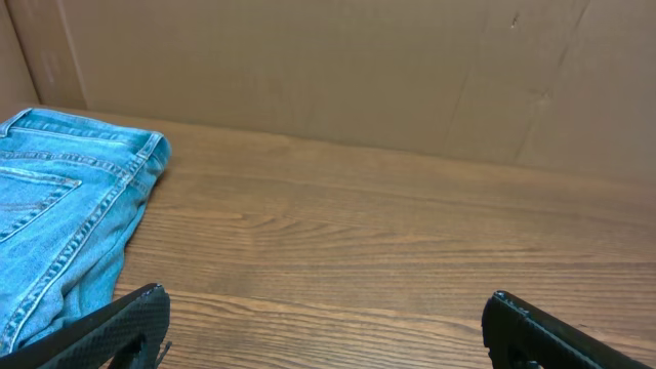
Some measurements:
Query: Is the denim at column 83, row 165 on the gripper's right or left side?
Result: Left
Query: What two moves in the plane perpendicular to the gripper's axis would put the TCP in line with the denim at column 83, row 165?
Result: Left 26 cm, down 6 cm
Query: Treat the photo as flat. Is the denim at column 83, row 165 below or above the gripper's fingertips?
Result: Above
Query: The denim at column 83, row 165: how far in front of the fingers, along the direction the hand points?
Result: 25 cm
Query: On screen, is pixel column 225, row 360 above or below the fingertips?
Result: Below
